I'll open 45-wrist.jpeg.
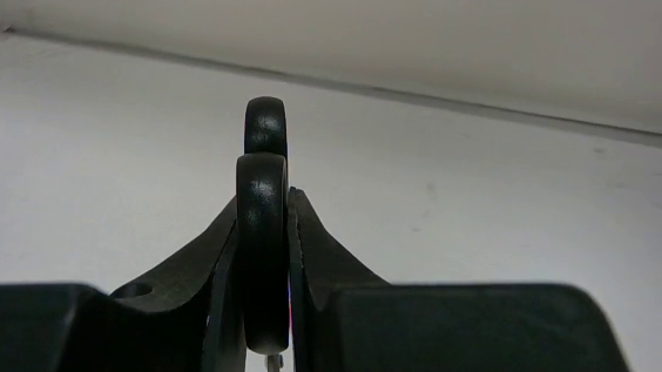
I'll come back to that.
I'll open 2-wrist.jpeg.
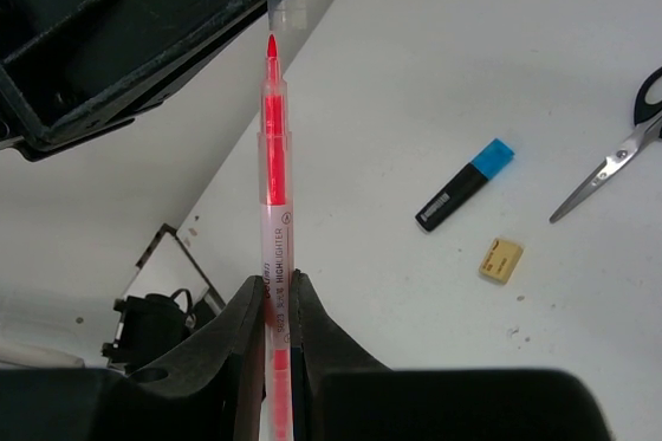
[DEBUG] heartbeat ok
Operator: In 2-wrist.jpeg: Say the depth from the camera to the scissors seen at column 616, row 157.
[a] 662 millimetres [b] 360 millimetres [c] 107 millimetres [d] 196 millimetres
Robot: b
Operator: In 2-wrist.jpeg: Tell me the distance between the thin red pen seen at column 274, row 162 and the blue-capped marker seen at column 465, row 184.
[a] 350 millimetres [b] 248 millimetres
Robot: a
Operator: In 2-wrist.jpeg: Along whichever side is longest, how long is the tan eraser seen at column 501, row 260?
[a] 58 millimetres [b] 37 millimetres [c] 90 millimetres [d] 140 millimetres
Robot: b
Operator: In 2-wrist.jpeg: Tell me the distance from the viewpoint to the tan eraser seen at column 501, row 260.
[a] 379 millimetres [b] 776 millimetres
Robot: a
